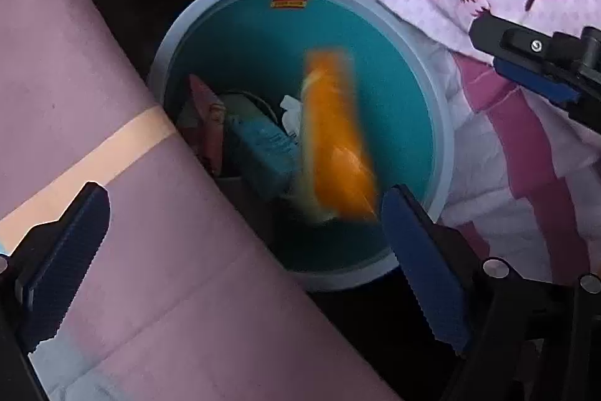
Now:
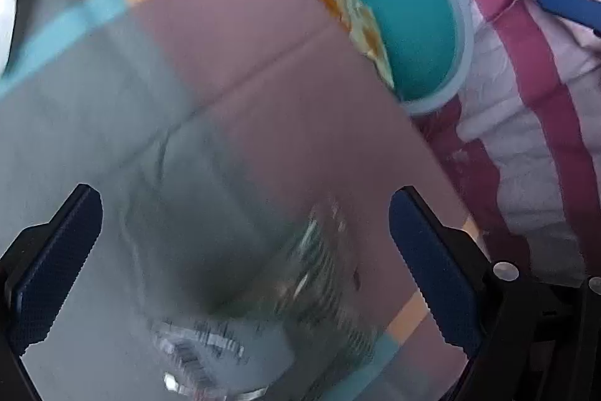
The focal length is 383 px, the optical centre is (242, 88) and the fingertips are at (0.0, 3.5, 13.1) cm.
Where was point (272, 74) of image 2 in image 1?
[167, 326]
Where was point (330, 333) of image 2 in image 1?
out of view
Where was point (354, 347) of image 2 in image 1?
out of view
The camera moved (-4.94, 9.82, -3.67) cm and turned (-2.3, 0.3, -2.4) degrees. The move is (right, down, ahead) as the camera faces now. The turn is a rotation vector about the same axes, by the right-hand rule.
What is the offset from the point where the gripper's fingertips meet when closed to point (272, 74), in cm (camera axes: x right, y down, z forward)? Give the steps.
Match in image 1: (167, 326)
Lens distortion: too large to triangulate
Depth by eye ≈ 17.5 cm
Right of the camera = (x − centre x) × depth ÷ focal length = (272 − 242) × 17.5 ÷ 383 = 1.4 cm
Down from the camera = (y − centre y) × depth ÷ focal length = (74 − 88) × 17.5 ÷ 383 = -0.6 cm
From the fingertips = (right, down, depth) − fingertips = (1.4, -0.6, 17.5) − (0.0, 3.5, 13.1) = (1.4, -4.1, 4.4) cm
Is that point where the fingertips would close? no
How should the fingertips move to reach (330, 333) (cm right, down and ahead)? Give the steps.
Match in image 1: out of view, so can't triangulate
Depth by eye ≈ 11.4 cm
Right of the camera ≈ 3.1 cm
Down from the camera ≈ 8.7 cm
From the fingertips = (right, down, depth) − fingertips = (3.1, 8.7, 11.4) − (0.0, 3.5, 13.1) = (3.1, 5.2, -1.7) cm
Is that point where the fingertips would close? no
